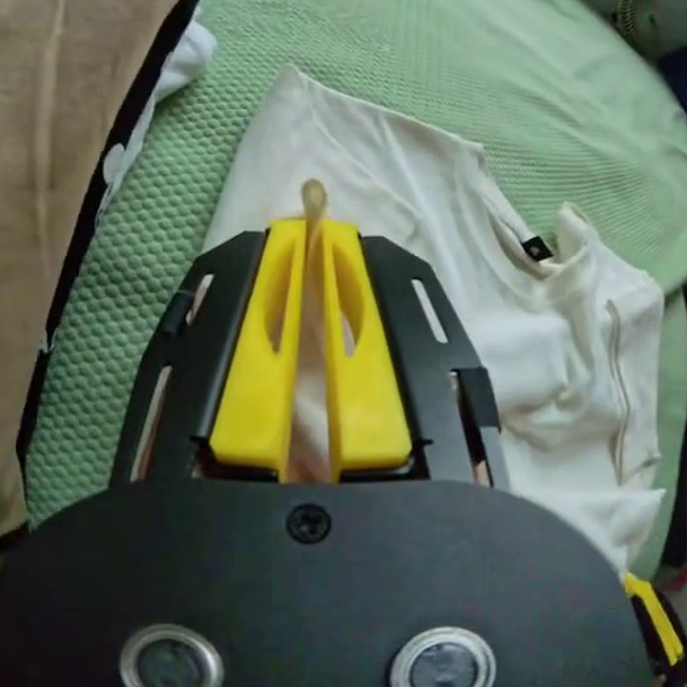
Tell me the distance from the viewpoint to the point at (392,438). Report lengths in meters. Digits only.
0.072
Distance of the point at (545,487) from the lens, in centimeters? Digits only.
24.4
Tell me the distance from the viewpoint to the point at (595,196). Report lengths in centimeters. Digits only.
32.8
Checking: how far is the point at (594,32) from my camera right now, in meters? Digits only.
0.566
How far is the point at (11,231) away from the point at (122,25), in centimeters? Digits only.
7.5
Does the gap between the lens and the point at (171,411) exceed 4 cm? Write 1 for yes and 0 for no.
1
